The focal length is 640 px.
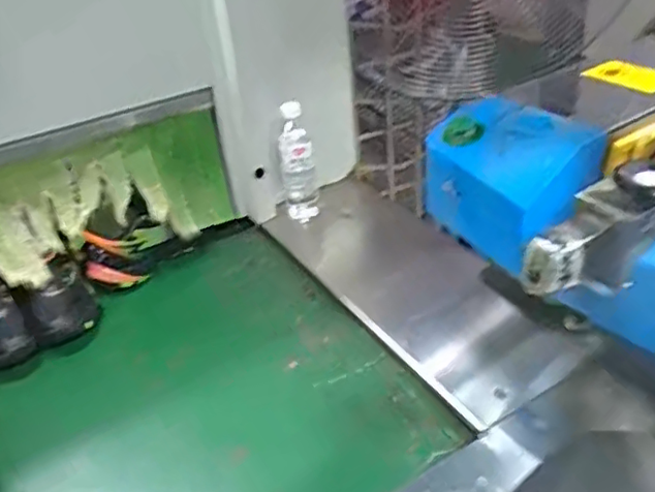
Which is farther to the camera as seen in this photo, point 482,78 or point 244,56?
point 482,78

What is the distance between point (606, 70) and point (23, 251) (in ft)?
3.00

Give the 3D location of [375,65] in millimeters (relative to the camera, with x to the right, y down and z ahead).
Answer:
(119, -448, 1577)

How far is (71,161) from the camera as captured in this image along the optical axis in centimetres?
89.2

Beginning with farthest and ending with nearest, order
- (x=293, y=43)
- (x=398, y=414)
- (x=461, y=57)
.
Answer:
(x=461, y=57) → (x=293, y=43) → (x=398, y=414)

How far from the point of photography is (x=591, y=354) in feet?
2.83

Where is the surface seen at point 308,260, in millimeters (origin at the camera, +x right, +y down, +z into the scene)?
(-36, 28, 1182)

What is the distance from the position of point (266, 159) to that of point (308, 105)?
5.68 inches

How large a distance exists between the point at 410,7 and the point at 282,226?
28.23 inches

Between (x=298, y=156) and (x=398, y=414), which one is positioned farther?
(x=298, y=156)

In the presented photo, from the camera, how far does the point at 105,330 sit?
3.119ft

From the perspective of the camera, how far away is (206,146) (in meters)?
1.01

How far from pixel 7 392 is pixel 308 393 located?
1.338ft

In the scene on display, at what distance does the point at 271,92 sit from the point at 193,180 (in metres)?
0.19

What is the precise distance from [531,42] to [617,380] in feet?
4.91

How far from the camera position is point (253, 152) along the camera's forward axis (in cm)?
103.5

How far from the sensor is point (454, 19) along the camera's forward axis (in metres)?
1.55

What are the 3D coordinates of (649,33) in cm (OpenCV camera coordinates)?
(58.6, -38.7, 115.7)

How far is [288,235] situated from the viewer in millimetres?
1128

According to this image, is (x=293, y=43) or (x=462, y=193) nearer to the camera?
(x=462, y=193)

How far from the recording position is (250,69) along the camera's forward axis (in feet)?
3.15

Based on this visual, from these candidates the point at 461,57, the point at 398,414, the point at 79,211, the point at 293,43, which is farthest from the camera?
the point at 461,57

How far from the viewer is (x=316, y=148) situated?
3.889 feet
